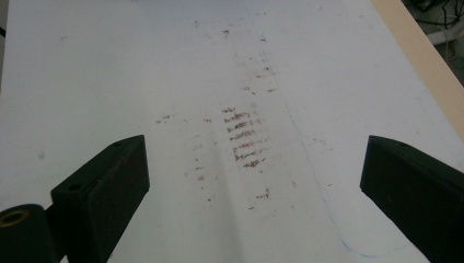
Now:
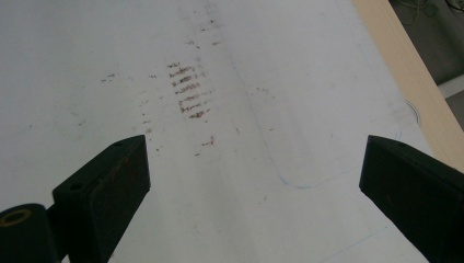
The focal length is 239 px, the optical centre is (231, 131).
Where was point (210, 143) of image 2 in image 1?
[265, 195]
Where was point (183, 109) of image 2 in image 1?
[237, 156]
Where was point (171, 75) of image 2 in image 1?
[226, 120]
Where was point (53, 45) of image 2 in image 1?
[113, 84]
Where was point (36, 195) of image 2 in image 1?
hidden
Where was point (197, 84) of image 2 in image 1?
[252, 131]
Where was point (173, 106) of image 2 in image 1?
[227, 153]
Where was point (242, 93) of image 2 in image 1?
[298, 143]
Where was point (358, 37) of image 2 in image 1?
[416, 91]
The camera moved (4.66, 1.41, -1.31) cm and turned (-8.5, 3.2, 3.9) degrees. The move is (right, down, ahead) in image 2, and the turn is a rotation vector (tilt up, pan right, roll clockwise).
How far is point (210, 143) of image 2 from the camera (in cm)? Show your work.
Match in image 1: (265, 195)
Lens distortion: small
With the camera's turn undone = (265, 195) rotated by (8.5, -3.2, -3.9) degrees = (254, 156)
Parallax in x = 254 - 210 = 44 px
Pixels from centre = 254 - 231 = 23 px
Depth = (focal length * move right - pixels from centre * move ahead) / parallax = (239 * 4.66 - 23 * (-1.31)) / 44 = (1113.74 - (-30.13)) / 44 = 1143.87 / 44 = 26.0 cm
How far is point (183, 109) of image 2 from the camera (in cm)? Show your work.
Match in image 1: (237, 156)
Lens distortion: small
With the camera's turn undone = (237, 156) rotated by (8.5, -3.2, -3.9) degrees = (224, 120)
Parallax in x = 224 - 183 = 41 px
Pixels from centre = 224 - 231 = -7 px
Depth = (focal length * move right - pixels from centre * move ahead) / parallax = (239 * 4.66 - (-7) * (-1.31)) / 41 = (1113.74 - 9.17) / 41 = 1104.57 / 41 = 26.9 cm
